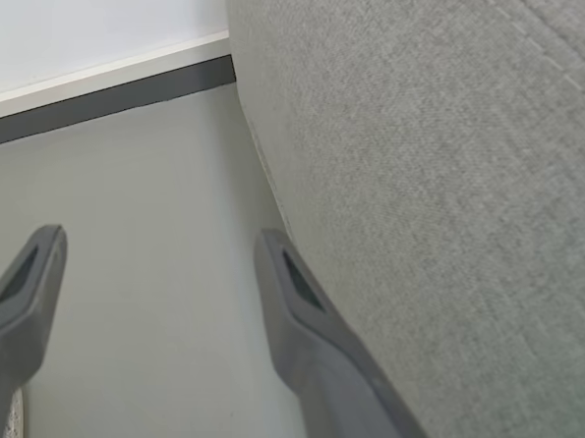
Give the depth of the seat at (x=520, y=65) relative to the camera. I need it in centimetres. 13.2 cm
how far away is the spot at pixel (x=529, y=63) from the camera in this shot
I need it in centimetres. 13.0 cm
Need to know the nearer one: the spot at pixel (x=351, y=211) or the spot at pixel (x=494, y=199). the spot at pixel (x=494, y=199)
The spot at pixel (x=390, y=290) is how far from the camera in centimetres? 16.9 cm
How much more distant than the spot at pixel (x=290, y=29) is the spot at pixel (x=147, y=344) in centimetres? 18.8 cm
